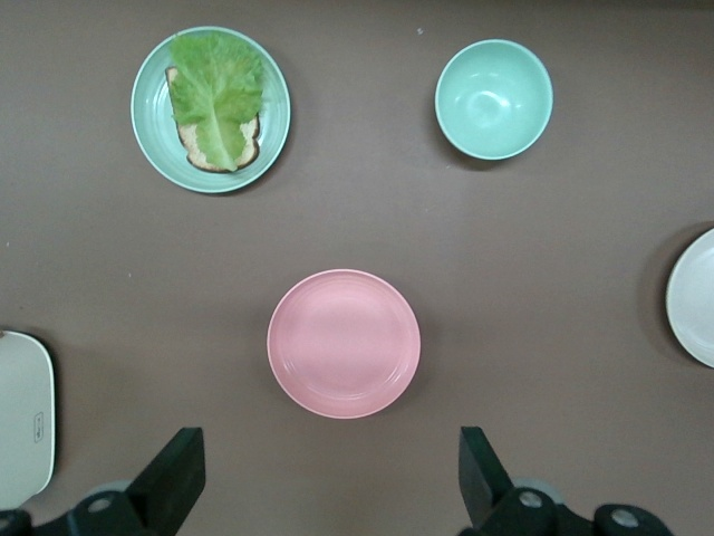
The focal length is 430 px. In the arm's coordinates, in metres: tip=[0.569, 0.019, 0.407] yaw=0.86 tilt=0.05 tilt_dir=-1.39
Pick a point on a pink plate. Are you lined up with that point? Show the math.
Pink plate: at (343, 332)
Going straight down, the gripper lands at: (362, 281)
Offset right in the image ≈ -0.028 m
Offset up in the image ≈ -0.069 m
Image right, in the arm's axes = (cos(yaw), sin(yaw)) = (cos(0.86), sin(0.86)) = (0.652, 0.758)
Image up, in the arm's axes = (-sin(yaw), cos(yaw)) = (-0.758, 0.652)
Move = offset right · image right + offset up · image up = -0.028 · (0.652, 0.758) + (-0.069) · (-0.758, 0.652) = (0.034, -0.066) m
New position = tip + move = (0.569, 0.019) + (0.034, -0.066) = (0.603, -0.047) m
Distance to move = √(0.034² + (-0.066)²) = 0.074 m
Lined up (within 0.02 m)? 0.074 ≥ 0.02, so no
